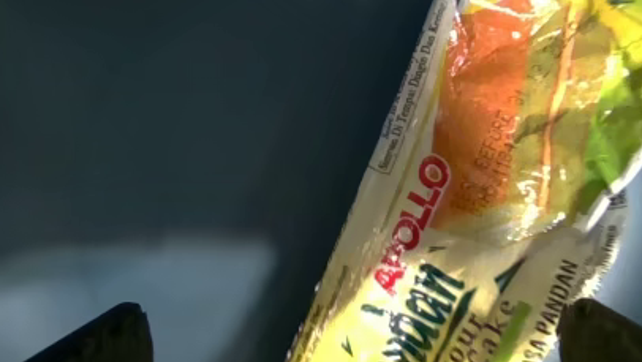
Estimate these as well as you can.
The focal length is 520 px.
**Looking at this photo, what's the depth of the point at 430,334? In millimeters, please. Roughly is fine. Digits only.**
107

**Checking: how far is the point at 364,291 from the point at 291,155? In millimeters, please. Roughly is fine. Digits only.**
33

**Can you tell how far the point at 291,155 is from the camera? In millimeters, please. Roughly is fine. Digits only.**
115

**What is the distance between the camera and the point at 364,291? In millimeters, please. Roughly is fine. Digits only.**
106

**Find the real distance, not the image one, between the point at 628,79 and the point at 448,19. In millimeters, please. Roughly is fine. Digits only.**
34

